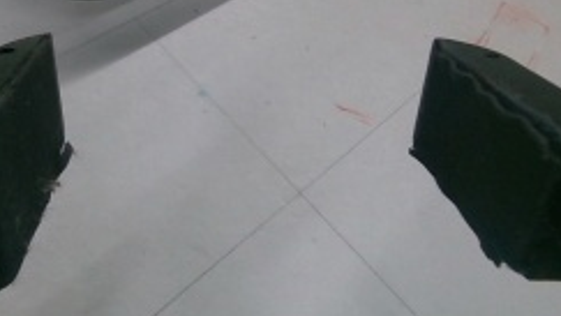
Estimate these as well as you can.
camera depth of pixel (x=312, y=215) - 0.170 m
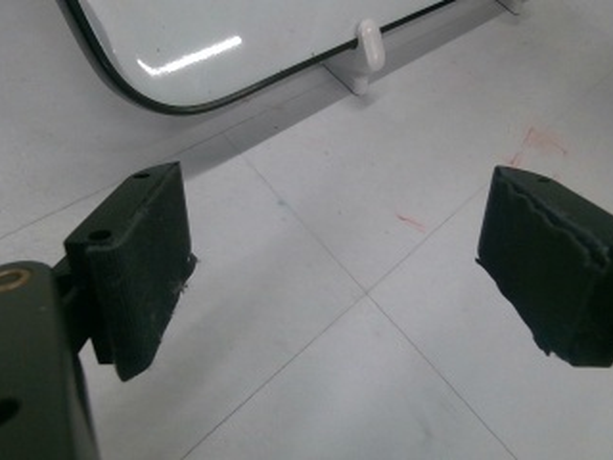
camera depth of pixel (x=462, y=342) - 0.161 m
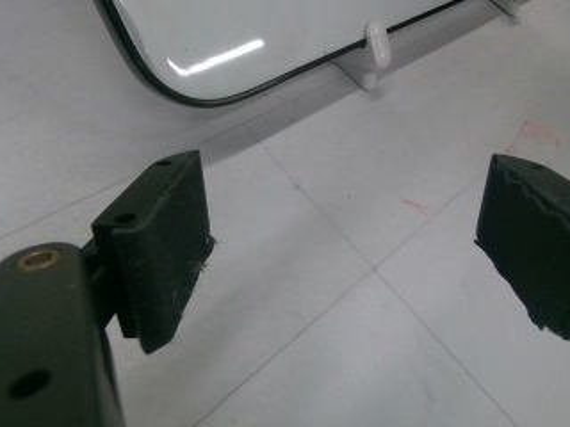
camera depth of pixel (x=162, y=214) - 0.084 m
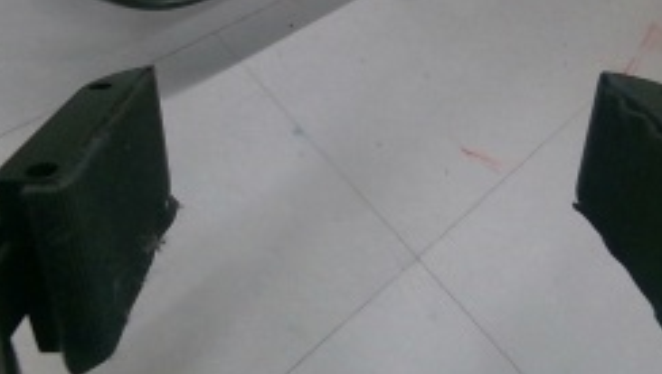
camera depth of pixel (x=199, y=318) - 0.142 m
